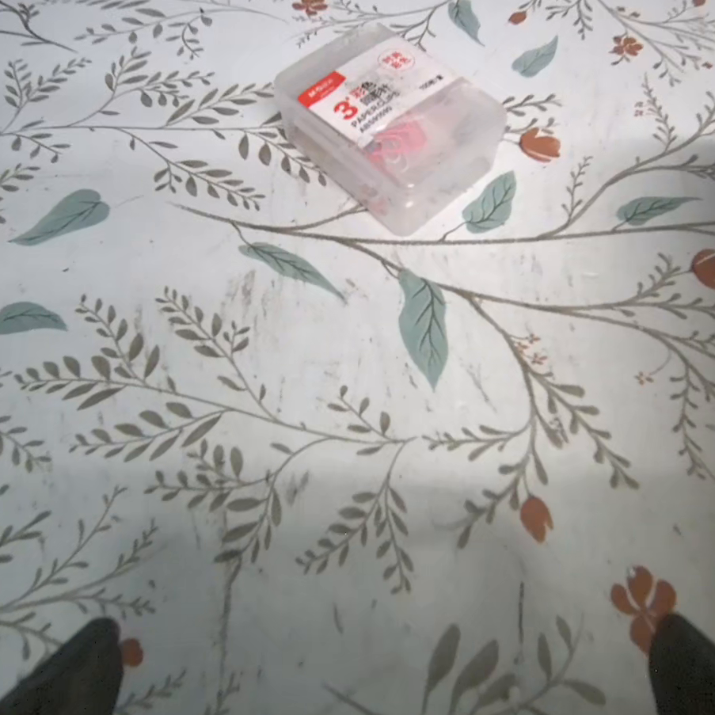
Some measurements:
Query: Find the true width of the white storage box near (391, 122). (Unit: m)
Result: My estimate is 0.071 metres.
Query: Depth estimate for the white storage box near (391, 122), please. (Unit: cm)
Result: It's about 16.9 centimetres away.
